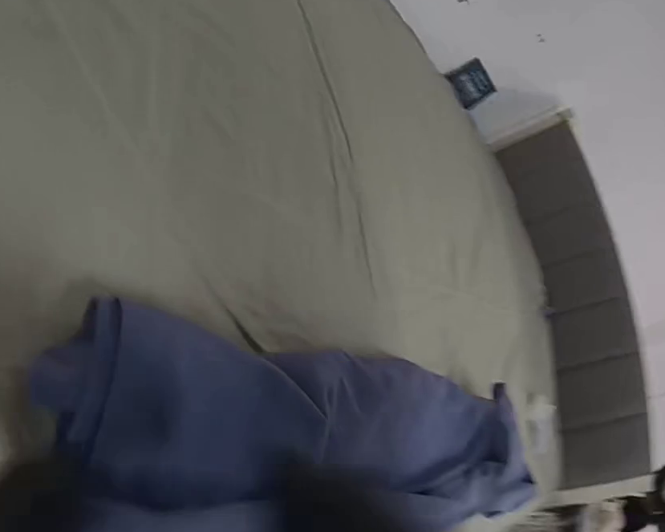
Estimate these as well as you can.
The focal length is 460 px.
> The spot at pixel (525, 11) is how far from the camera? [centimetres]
116.0 cm.
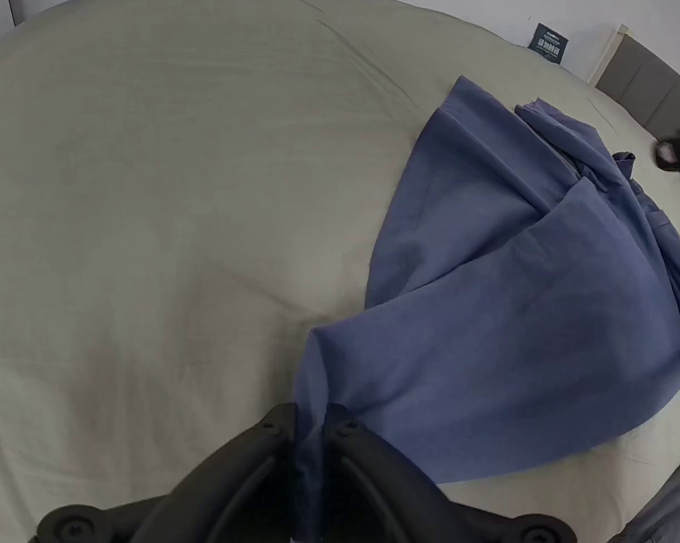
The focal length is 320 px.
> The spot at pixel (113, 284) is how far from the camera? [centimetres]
12.6 cm.
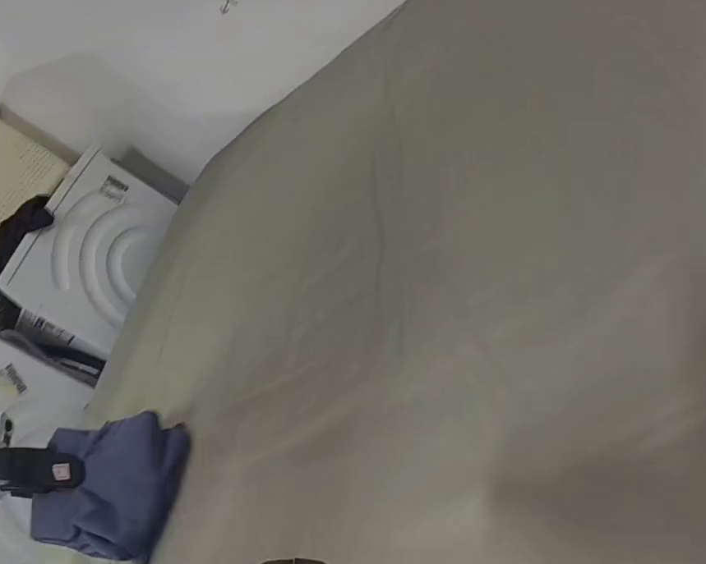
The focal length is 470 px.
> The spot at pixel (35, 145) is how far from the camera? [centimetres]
131.5 cm.
